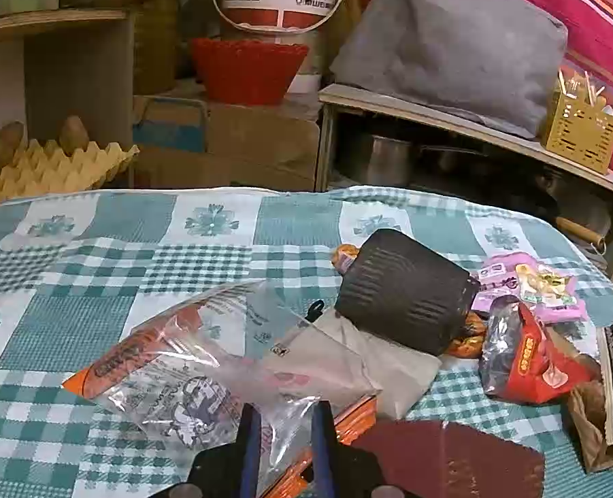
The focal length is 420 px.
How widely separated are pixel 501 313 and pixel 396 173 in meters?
0.717

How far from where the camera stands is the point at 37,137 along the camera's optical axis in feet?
2.434

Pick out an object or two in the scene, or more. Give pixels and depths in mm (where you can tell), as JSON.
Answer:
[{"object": "red packet", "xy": [533, 360], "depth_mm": 224}, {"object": "green-and-white checked tablecloth", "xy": [12, 316], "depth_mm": 241}, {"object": "black cup", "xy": [404, 291], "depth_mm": 235}, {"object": "clear plastic wrapper", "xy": [176, 369]}]

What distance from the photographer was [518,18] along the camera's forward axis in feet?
2.326

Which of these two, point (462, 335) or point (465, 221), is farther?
point (465, 221)

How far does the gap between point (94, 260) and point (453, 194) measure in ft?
2.783

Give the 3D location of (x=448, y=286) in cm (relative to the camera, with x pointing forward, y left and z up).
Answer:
(23.7, -8.3, -2.0)

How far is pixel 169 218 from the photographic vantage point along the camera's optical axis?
37.8 centimetres

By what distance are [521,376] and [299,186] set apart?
0.548 meters

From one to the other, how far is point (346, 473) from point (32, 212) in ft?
1.360

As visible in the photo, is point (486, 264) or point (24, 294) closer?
point (24, 294)

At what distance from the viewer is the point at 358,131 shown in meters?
0.909

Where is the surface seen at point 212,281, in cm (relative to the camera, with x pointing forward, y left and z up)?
(30.7, 7.0, -2.4)

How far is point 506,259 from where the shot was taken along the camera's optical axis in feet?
1.118

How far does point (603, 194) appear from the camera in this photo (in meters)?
0.801

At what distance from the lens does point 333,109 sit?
31.27 inches

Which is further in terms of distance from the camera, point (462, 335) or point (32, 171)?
point (32, 171)

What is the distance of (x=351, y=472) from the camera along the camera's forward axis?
8.1 centimetres
